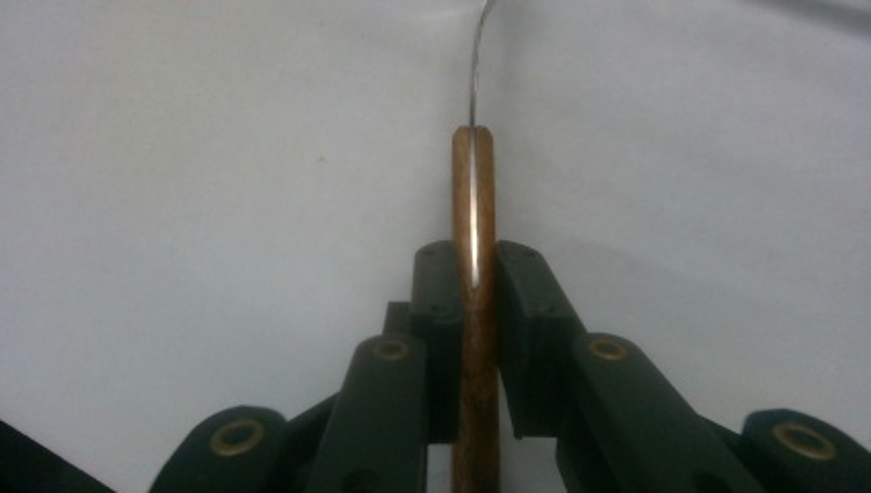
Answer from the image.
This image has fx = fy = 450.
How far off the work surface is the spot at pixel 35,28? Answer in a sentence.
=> It's 0.0 cm up.
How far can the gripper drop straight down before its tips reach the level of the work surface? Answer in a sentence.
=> I'd estimate 1.5 cm.
